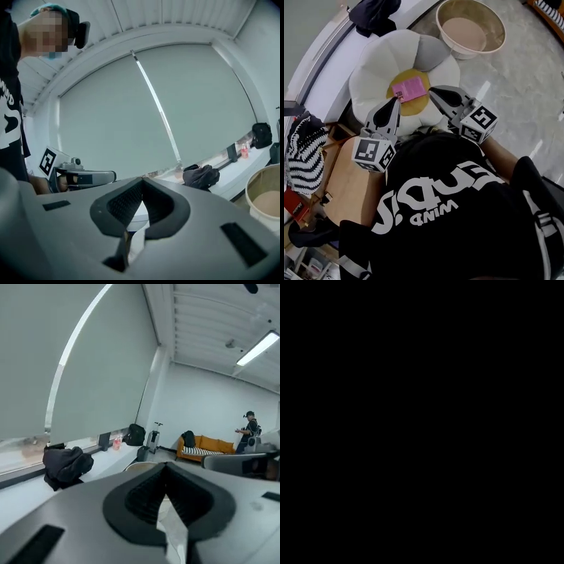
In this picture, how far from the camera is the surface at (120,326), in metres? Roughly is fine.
0.9
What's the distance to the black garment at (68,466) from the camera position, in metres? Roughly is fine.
0.7
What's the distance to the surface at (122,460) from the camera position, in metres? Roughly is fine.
1.5
